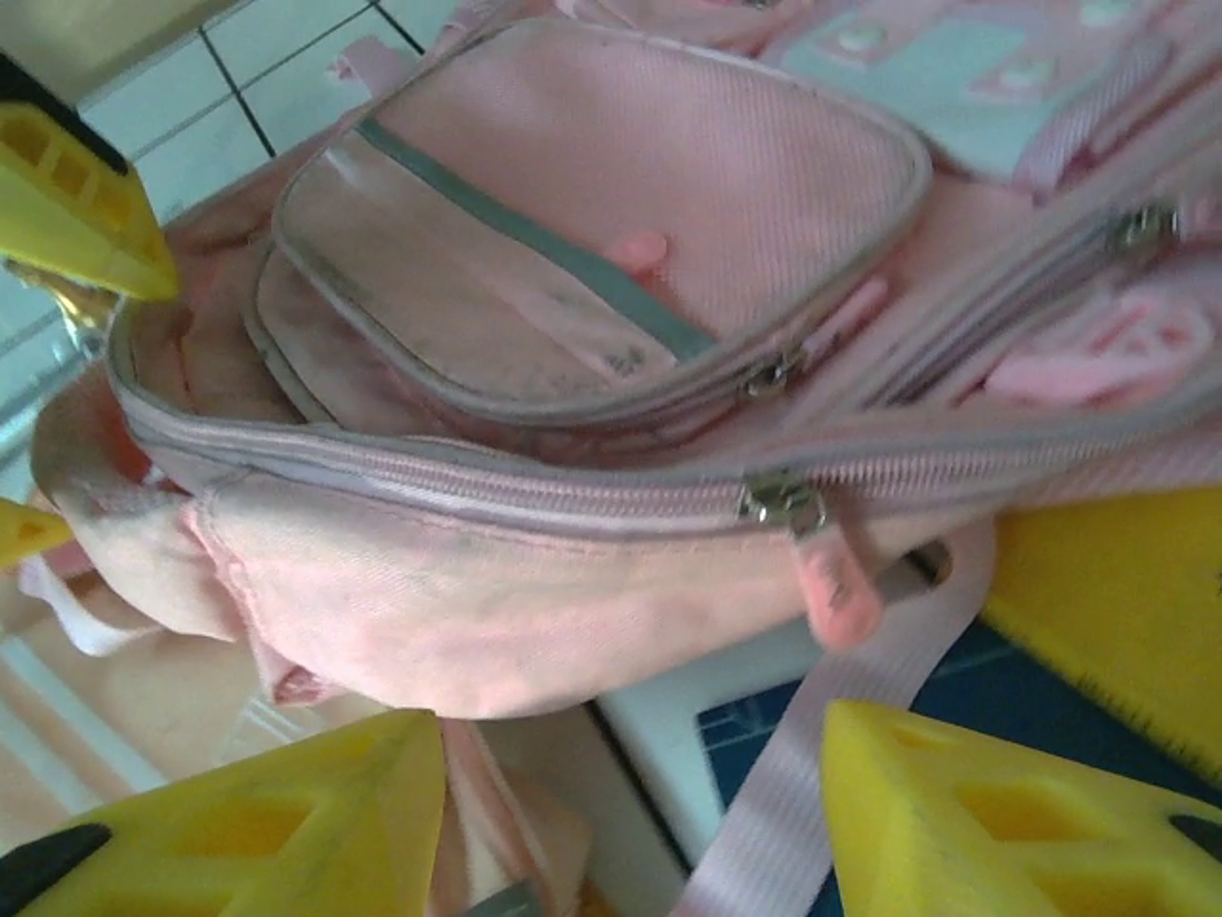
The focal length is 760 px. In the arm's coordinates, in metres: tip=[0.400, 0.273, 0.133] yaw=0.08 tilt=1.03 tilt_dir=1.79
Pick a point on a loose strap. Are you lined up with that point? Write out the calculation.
Loose strap: pixel (764, 841)
Going straight down, the gripper lands at: (727, 833)
Error right in the picture ~ 0.009 m
Error up in the picture ~ -0.002 m
Picture right, in the arm's axes = (cos(yaw), sin(yaw)) = (cos(0.08), sin(0.08)) = (0.997, 0.080)
Picture up, in the arm's axes = (-sin(yaw), cos(yaw)) = (-0.080, 0.997)
Move = error right * picture right + error up * picture up = 0.009 * (0.997, 0.080) + (-0.002) * (-0.080, 0.997) = (0.009, -0.001) m
Goal = tip + move = (0.400, 0.273) + (0.009, -0.001) = (0.409, 0.272) m
Length of the move = sqrt(0.009**2 + (-0.001)**2) = 0.009 m
Lined up (within 0.02 m)? 0.009 < 0.02, so yes
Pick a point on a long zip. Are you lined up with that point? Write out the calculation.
Long zip: pixel (787, 501)
Going straight down, the gripper lands at: (727, 833)
Error right in the picture ~ 0.024 m
Error up in the picture ~ 0.043 m
Picture right, in the arm's axes = (cos(yaw), sin(yaw)) = (cos(0.08), sin(0.08)) = (0.997, 0.080)
Picture up, in the arm's axes = (-sin(yaw), cos(yaw)) = (-0.080, 0.997)
Move = error right * picture right + error up * picture up = 0.024 * (0.997, 0.080) + 0.043 * (-0.080, 0.997) = (0.020, 0.045) m
Goal = tip + move = (0.400, 0.273) + (0.020, 0.045) = (0.420, 0.318) m
Length of the move = sqrt(0.020**2 + 0.045**2) = 0.049 m
Lined up (within 0.02 m)? 0.049 >= 0.02, so no
